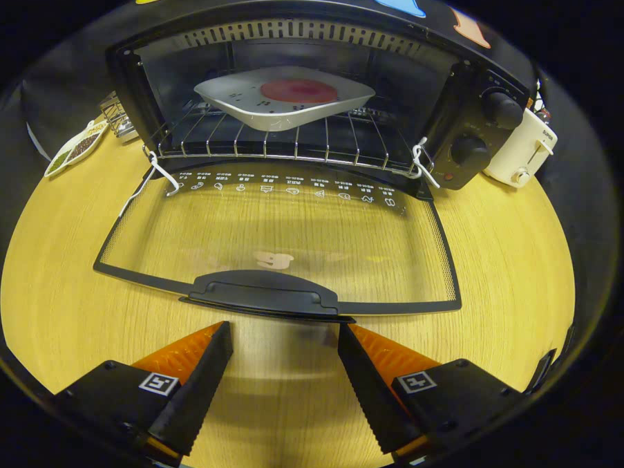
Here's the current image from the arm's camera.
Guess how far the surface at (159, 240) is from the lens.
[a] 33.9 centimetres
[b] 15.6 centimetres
[b] 15.6 centimetres
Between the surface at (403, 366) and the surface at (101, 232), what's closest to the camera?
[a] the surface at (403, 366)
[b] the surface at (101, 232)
[a] the surface at (403, 366)
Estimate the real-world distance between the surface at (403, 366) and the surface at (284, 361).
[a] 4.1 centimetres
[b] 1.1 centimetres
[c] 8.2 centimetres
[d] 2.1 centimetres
[c] 8.2 centimetres
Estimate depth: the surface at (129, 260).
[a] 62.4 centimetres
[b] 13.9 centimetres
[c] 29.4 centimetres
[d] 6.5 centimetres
[b] 13.9 centimetres
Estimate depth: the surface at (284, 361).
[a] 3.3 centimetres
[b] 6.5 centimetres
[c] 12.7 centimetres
[c] 12.7 centimetres
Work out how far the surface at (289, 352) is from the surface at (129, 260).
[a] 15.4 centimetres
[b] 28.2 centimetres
[a] 15.4 centimetres
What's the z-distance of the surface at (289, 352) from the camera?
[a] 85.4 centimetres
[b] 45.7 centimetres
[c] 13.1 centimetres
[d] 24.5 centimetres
[c] 13.1 centimetres
